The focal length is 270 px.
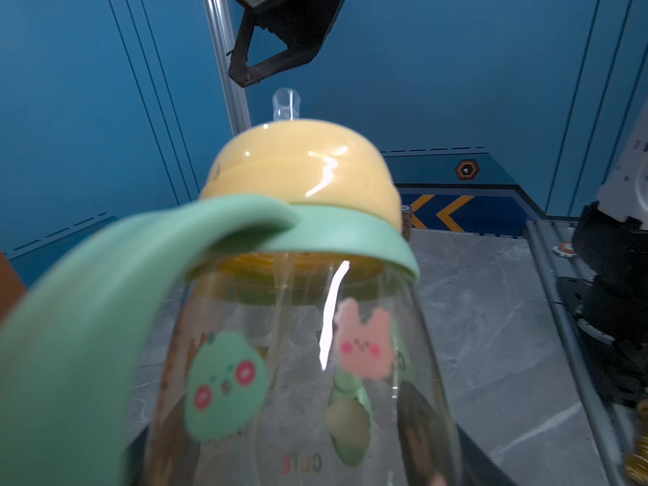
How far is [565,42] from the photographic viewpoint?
484 mm

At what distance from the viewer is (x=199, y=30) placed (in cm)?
66.0

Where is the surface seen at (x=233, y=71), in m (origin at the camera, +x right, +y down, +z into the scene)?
(-0.065, -0.116, 0.190)

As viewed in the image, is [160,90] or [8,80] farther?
[160,90]

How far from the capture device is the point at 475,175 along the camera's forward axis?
626mm

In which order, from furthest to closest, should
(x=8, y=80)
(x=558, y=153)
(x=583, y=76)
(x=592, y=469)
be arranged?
(x=558, y=153), (x=583, y=76), (x=8, y=80), (x=592, y=469)

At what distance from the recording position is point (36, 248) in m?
0.426

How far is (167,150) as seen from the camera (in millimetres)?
620

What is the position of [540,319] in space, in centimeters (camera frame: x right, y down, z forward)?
(29.4, 9.8, 39.7)

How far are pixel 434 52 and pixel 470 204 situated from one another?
0.313 m

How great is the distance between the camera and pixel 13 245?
1.312 feet

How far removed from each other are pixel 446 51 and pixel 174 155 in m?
0.632

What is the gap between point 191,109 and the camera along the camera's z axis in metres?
0.665

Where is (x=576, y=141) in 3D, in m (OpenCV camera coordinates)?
(0.465, -0.176, 0.537)

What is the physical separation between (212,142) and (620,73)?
839 millimetres

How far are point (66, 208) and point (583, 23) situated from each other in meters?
0.927

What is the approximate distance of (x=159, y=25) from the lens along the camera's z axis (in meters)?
0.569

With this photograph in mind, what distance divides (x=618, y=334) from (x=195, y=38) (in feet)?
3.060

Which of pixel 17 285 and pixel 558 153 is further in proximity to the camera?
pixel 558 153

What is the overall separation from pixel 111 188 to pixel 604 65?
0.912 metres

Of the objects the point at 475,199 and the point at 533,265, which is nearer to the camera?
the point at 533,265

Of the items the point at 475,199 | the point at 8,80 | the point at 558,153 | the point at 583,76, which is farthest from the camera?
the point at 475,199

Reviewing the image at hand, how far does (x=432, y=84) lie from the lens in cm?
58.1
